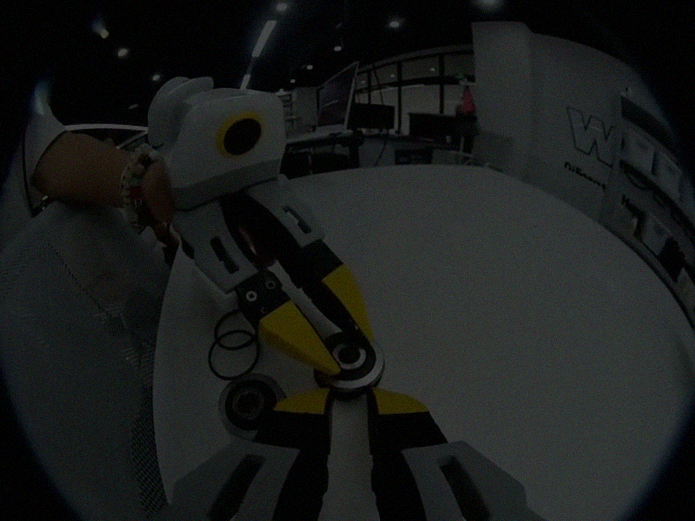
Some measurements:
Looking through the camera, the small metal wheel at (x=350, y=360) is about 5.0 inches away.
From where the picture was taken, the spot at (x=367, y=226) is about 12.1 inches away.
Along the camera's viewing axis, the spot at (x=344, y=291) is 5.3 inches out.
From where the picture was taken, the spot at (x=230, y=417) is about 3.7 inches away.
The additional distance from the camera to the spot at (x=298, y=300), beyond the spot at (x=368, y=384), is 3.0 inches.
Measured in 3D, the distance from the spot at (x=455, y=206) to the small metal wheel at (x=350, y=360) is 14.4 inches.
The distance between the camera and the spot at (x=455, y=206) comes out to 14.9 inches.
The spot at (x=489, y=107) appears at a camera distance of 57.9 inches.
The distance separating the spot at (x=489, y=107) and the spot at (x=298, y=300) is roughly 99.2 inches.
